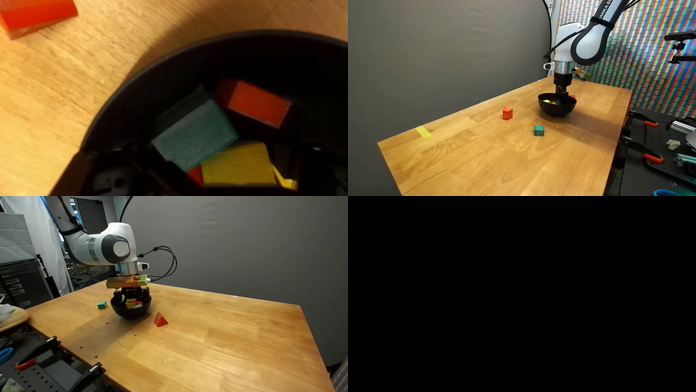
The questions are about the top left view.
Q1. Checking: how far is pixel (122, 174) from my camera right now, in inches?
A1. 4.4 in from the camera.

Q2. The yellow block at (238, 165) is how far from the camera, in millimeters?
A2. It's roughly 145 mm from the lens.

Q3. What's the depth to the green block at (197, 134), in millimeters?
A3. Looks like 133 mm.

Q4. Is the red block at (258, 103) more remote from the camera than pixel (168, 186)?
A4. yes

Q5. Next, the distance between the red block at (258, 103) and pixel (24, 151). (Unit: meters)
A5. They're about 0.163 m apart.

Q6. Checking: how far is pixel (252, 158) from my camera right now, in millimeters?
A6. That's 147 mm.

